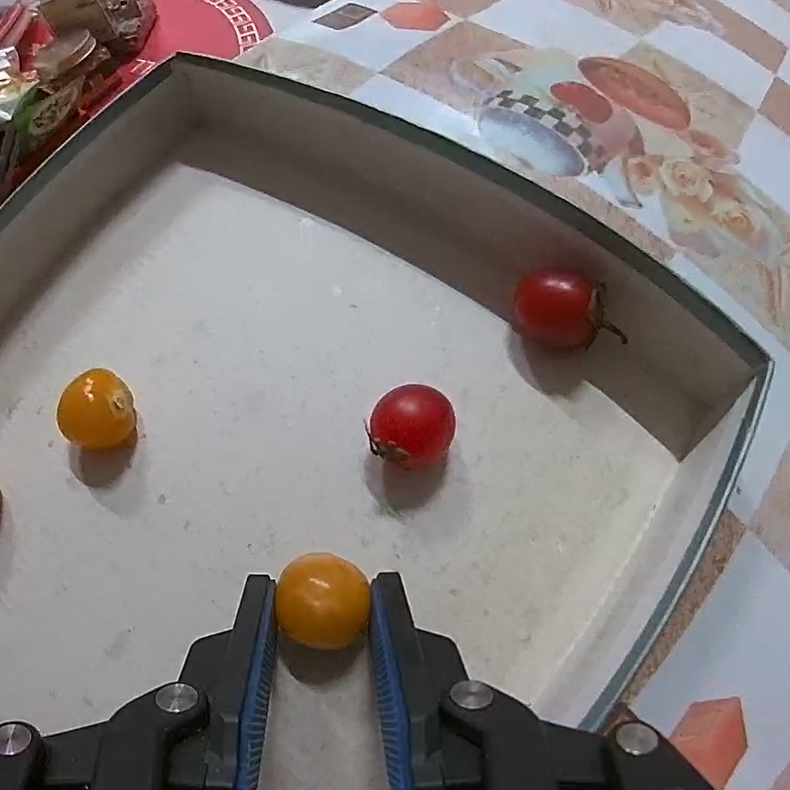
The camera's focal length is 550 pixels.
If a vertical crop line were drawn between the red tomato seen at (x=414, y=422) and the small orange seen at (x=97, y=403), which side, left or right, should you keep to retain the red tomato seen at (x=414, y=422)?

Right.

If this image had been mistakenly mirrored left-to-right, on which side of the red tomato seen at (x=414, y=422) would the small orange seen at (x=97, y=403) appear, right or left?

Right.

